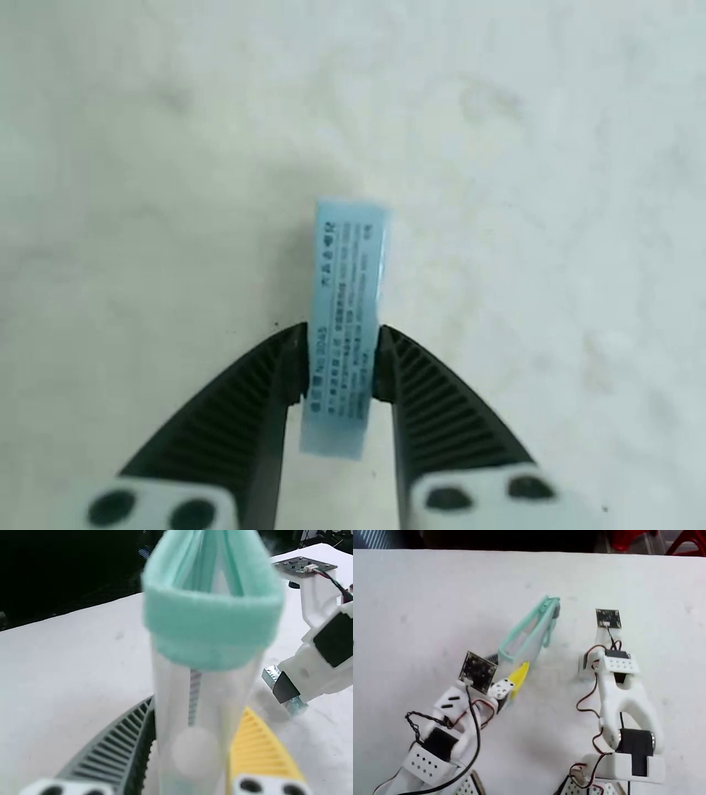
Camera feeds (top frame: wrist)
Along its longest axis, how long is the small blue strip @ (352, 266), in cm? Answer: It comes to about 6.7 cm.
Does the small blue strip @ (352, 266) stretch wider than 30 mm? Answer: no
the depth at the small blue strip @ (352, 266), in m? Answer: About 0.119 m from the camera.
